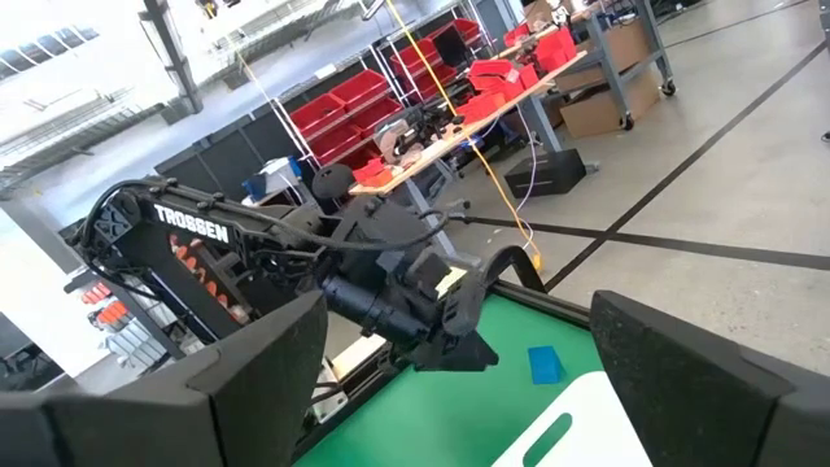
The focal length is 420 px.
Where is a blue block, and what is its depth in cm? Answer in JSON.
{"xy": [546, 365], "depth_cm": 46.6}
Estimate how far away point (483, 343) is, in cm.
43.2
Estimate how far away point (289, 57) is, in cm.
422.6
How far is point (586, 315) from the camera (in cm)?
50.1
